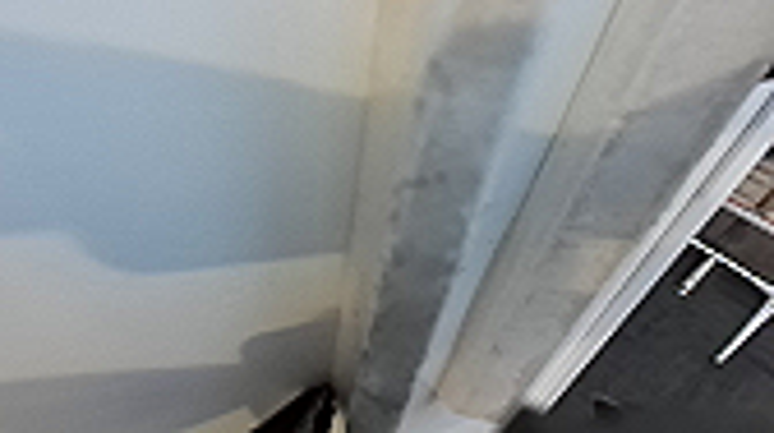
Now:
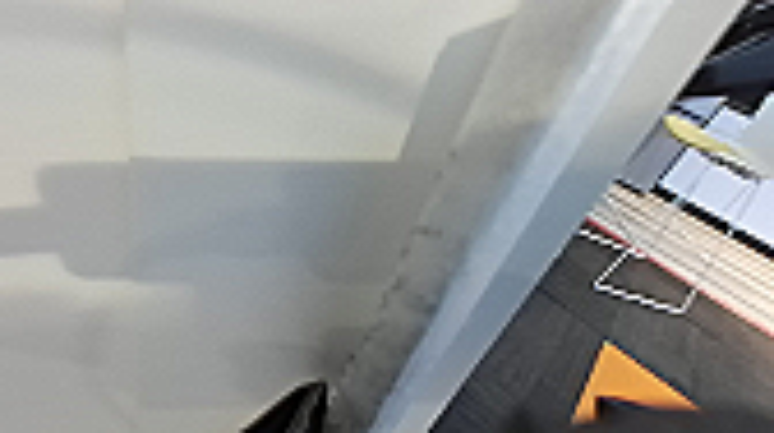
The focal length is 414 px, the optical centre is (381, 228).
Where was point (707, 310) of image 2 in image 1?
out of view
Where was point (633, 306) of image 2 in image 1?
out of view
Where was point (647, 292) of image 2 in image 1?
out of view
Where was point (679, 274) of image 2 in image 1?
out of view
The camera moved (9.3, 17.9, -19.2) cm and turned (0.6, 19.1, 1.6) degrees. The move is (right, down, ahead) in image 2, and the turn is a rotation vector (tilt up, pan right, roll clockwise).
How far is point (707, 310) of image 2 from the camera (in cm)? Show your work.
Same point in image 1: out of view, so can't triangulate
Depth by eye: about 221.6 cm
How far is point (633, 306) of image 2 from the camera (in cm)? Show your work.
Same point in image 1: out of view, so can't triangulate
Depth by eye: about 202.2 cm
